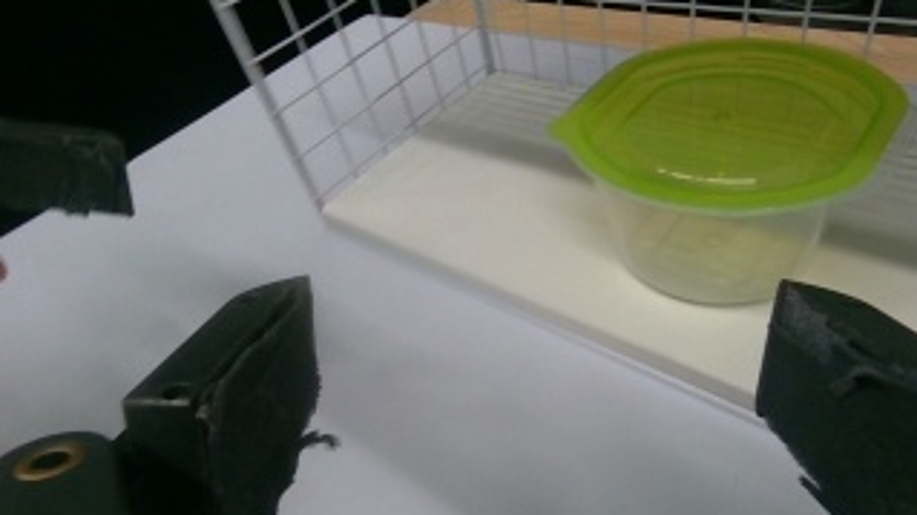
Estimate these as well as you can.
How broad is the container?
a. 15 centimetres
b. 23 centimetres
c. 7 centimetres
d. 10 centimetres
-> d
